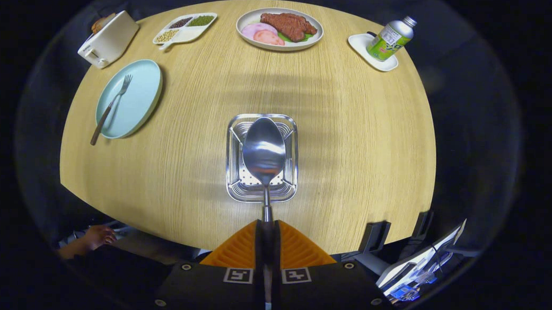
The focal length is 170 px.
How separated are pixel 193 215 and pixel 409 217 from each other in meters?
0.470

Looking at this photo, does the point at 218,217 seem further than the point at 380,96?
No

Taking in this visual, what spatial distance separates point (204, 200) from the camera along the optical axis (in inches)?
10.74

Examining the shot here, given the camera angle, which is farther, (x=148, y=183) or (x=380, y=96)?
(x=380, y=96)

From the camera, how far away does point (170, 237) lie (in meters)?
0.262

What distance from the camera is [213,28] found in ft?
0.995

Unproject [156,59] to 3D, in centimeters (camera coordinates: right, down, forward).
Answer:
(-29.2, -27.1, 28.5)

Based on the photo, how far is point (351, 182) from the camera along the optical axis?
296 mm

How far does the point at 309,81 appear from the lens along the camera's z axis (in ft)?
0.995

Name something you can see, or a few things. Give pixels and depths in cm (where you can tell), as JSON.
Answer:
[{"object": "fork", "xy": [110, 107]}, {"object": "white toaster", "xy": [107, 39]}, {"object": "table", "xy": [349, 140], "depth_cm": 29.9}, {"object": "pale blue plate", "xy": [142, 92], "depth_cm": 26.6}, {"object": "square wire cutlery holder", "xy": [237, 187]}, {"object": "metal spoon", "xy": [264, 153]}]

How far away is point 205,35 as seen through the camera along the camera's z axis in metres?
0.300

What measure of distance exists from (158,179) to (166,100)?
0.581ft

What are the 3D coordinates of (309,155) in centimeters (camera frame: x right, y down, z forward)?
(5.7, 0.0, 29.4)

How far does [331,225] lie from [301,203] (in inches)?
3.18

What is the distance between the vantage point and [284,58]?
30.4 centimetres

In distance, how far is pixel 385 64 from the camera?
1.052ft

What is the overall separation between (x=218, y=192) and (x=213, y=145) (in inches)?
3.64
